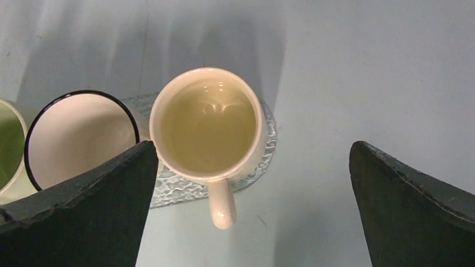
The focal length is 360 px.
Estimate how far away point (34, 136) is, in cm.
26.9
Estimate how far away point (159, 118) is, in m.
0.286
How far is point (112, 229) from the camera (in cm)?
10.3
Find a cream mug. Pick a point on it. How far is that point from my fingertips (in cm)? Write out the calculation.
Where the fingertips would meet: at (251, 148), depth ≈ 14.9 cm
Cream mug: at (207, 117), depth ≈ 36.0 cm
Forward = object depth - fingertip depth = 36.0 - 14.9 = 21.1 cm
Right of the fingertips ≈ -4.5 cm
Down from the fingertips ≈ -0.7 cm
Total distance = √(forward² + right² + down²) = √(21.1² + (-4.5)² + (-0.7)²) = 21.6 cm
